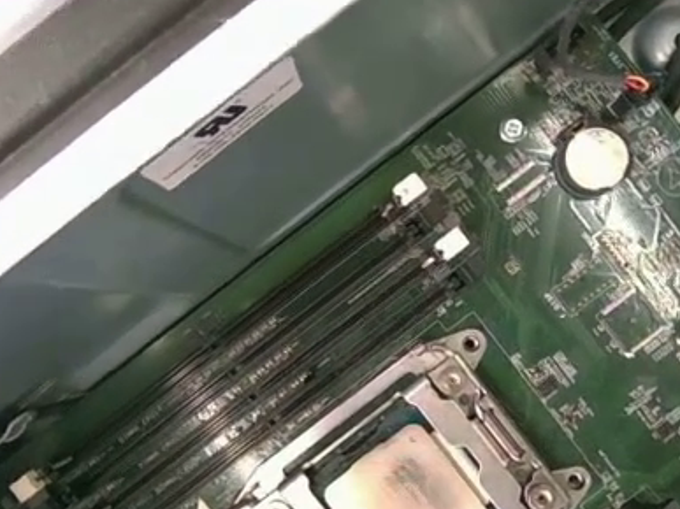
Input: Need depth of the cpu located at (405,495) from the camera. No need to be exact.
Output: 21 centimetres
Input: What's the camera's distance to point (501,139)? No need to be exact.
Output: 23 centimetres
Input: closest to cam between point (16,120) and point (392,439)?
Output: point (16,120)
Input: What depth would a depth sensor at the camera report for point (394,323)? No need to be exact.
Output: 22 centimetres
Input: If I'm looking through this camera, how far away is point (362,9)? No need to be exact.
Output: 11 centimetres
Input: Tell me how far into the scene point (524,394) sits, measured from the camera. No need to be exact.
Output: 22 centimetres
